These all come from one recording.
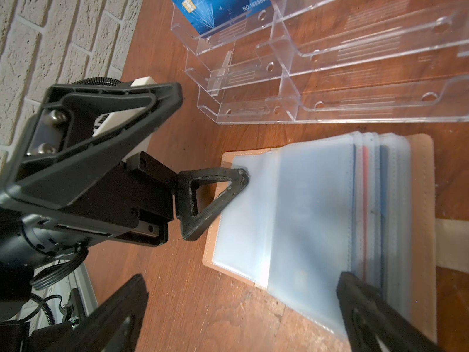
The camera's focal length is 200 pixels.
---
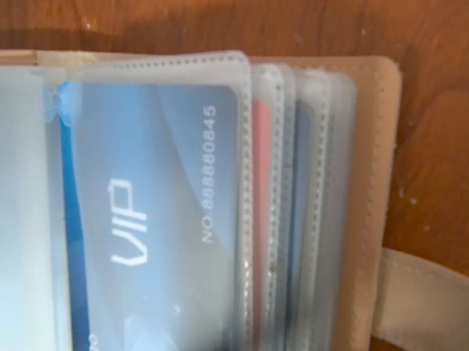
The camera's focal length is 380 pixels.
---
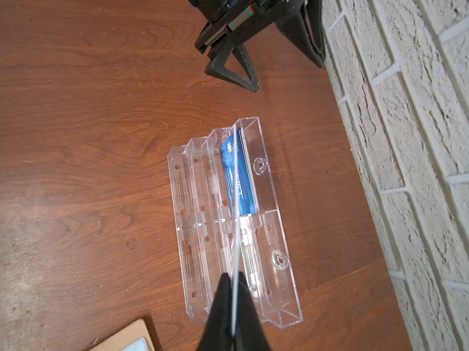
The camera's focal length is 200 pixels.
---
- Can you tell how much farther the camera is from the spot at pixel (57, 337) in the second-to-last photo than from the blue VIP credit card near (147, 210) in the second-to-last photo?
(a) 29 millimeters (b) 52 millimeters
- (a)
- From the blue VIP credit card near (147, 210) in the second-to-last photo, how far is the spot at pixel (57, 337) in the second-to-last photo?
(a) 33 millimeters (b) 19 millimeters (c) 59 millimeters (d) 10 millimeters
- (c)
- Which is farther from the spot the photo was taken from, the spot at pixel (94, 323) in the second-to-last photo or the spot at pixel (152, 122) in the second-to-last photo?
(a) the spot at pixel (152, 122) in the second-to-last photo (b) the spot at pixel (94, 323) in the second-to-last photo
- (b)
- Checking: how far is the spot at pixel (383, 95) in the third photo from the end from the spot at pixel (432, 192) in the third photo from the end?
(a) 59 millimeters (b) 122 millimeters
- (a)
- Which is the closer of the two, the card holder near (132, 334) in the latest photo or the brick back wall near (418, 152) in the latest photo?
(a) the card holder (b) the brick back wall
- (a)
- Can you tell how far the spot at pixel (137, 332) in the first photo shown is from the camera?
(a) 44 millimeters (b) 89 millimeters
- (b)
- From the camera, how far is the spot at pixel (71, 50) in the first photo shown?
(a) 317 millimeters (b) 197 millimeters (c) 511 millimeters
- (c)
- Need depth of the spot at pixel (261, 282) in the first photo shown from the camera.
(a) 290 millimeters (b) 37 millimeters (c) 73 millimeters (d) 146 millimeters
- (d)
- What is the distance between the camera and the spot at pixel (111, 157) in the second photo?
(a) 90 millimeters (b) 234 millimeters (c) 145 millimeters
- (a)
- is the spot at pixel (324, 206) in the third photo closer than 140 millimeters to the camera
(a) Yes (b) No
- (b)
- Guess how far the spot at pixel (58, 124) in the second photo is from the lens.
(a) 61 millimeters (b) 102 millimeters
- (b)
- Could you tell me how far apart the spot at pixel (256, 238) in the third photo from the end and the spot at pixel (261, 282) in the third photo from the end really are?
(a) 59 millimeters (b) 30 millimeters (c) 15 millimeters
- (b)
